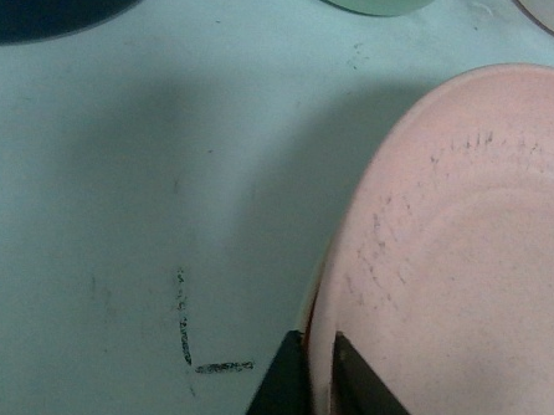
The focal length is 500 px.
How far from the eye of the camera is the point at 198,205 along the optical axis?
15.7cm

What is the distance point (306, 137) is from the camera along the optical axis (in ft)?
0.59

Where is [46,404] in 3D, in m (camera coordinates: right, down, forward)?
(-0.058, 0.050, 0.121)

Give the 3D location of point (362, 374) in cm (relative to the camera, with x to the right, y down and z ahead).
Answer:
(1.4, 2.8, 8.4)

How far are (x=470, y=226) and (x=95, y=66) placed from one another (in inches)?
5.29

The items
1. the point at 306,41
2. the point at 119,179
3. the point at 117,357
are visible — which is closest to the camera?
the point at 117,357

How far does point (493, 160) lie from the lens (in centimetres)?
17.2

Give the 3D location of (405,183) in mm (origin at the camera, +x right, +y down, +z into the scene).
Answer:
(37, -7, 146)

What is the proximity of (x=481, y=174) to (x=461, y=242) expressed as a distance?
0.03 meters

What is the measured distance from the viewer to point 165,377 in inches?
5.26

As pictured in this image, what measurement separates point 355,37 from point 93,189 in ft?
0.41

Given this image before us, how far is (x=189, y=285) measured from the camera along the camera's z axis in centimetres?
14.6

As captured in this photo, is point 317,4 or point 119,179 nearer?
point 119,179

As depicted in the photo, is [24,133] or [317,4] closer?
[24,133]

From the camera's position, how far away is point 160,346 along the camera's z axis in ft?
0.45

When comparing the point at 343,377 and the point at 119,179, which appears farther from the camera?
the point at 119,179

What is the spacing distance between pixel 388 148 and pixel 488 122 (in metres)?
0.06

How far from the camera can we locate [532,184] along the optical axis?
181 millimetres

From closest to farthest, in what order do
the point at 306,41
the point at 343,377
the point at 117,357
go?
the point at 343,377 < the point at 117,357 < the point at 306,41

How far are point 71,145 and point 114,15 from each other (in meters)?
0.05

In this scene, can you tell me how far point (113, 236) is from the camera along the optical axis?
144 mm

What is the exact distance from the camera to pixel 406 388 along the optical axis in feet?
0.43
